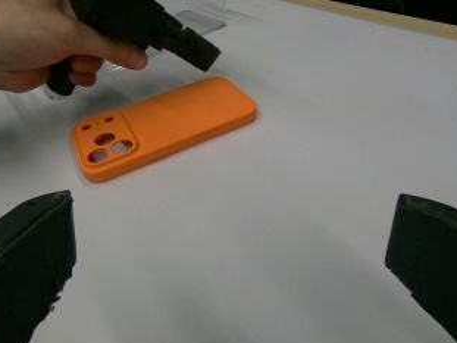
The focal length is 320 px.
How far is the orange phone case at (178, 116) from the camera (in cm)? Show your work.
Physical size ≈ 15.1 cm
Edges: (77, 157), (241, 91)
Size in pixels = √((241 − 77)² + (157 − 91)²) = 177 px
Depth = focal length × physical size ÷ size in pixels = 320 × 15.1 ÷ 177 = 27.3 cm
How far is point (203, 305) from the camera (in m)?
0.168
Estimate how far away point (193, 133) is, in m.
0.254
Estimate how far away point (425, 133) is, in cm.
23.8
